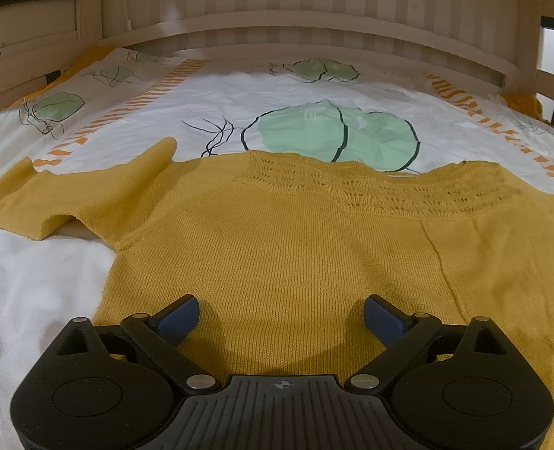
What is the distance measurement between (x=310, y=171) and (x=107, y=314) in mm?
187

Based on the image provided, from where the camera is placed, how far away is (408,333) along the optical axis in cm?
7.7

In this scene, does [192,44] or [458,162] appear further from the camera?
[192,44]

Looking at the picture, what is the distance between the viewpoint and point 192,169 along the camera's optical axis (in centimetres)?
24.4

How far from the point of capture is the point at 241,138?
1.065 ft

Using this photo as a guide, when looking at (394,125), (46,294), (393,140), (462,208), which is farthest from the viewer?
(394,125)

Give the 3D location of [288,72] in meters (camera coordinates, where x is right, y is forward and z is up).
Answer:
(0.029, 0.667, 0.413)

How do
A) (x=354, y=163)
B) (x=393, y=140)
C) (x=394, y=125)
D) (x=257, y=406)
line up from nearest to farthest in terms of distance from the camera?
(x=257, y=406), (x=354, y=163), (x=393, y=140), (x=394, y=125)

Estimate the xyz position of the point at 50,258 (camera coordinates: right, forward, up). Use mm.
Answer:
(-157, 144, -21)

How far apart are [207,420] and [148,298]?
9.0cm

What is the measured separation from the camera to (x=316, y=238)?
0.154 meters

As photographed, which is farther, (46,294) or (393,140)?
(393,140)

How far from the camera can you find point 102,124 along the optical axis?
0.405m

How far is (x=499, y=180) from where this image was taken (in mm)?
215

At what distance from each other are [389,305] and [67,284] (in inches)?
6.82

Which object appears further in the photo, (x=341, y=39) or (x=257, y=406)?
(x=341, y=39)

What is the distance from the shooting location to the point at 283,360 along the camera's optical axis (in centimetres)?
10.0

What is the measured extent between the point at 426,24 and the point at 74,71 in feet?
4.130

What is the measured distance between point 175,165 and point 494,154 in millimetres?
413

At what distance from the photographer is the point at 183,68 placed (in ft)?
2.372

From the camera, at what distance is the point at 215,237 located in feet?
0.500

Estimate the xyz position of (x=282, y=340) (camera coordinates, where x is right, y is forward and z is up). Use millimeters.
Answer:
(2, 107, -47)

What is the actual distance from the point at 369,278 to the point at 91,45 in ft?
4.205
